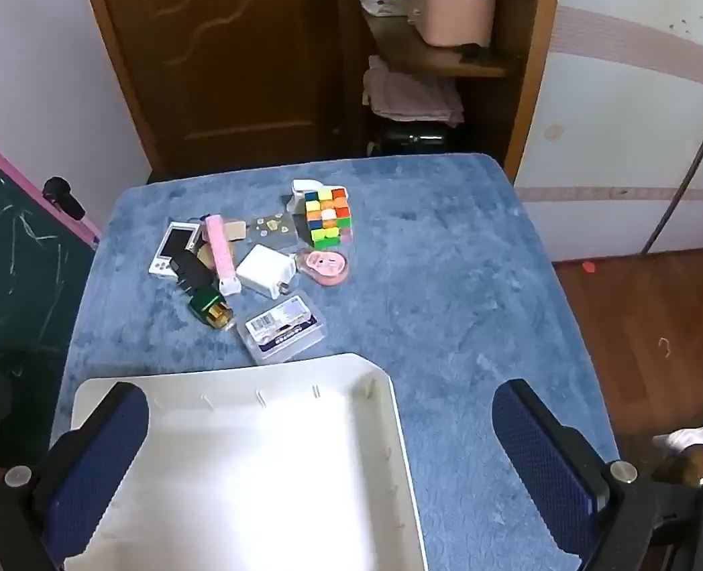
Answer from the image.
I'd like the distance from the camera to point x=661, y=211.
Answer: Somewhere near 45.1 inches.
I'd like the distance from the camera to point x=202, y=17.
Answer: Somewhere near 43.4 inches.
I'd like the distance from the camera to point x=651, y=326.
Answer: Somewhere near 46.4 inches.
